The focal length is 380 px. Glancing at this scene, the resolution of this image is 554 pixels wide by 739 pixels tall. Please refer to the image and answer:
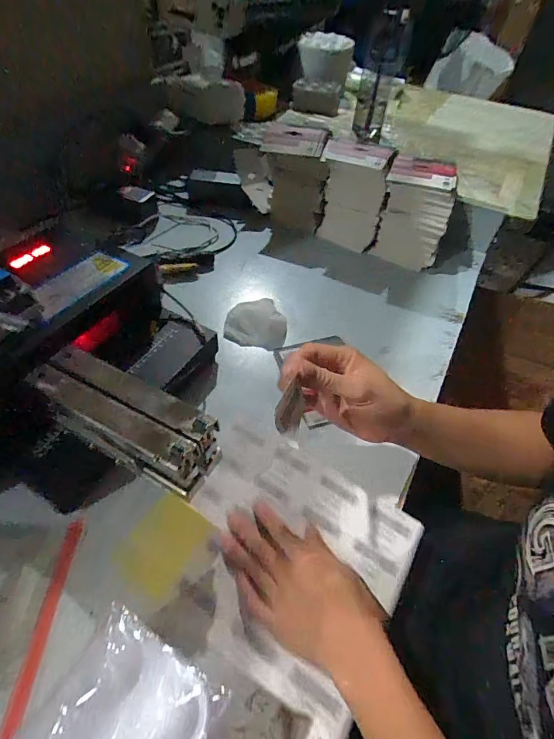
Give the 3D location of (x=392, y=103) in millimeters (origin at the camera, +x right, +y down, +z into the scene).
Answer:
(324, -748, 1082)

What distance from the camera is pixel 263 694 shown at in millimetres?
302

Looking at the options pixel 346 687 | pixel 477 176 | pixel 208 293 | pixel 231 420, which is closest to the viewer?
pixel 346 687

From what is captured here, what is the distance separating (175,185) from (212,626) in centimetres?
77.0

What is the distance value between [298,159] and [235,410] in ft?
1.571

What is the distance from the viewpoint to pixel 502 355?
3.052 feet

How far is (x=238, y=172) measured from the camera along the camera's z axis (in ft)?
2.502

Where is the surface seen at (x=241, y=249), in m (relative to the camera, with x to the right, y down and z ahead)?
(-0.064, -0.218, 0.700)

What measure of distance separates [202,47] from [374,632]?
985mm

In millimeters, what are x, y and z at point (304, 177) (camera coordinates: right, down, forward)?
(48, -342, 687)

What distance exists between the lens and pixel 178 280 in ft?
2.063

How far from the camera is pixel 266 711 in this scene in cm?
29.6

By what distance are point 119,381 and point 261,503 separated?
7.34 inches

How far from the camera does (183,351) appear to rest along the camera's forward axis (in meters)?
0.484

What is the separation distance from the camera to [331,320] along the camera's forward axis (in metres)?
0.600

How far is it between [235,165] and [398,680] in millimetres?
815

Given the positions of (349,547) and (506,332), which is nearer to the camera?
(349,547)

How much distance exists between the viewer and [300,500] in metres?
0.406

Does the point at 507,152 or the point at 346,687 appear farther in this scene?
the point at 507,152

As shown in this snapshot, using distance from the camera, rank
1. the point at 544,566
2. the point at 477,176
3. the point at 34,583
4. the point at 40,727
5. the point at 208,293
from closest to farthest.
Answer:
1. the point at 40,727
2. the point at 544,566
3. the point at 34,583
4. the point at 208,293
5. the point at 477,176

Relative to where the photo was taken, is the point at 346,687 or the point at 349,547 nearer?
the point at 346,687

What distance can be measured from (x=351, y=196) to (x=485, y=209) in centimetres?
24.4

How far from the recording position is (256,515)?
1.267 ft
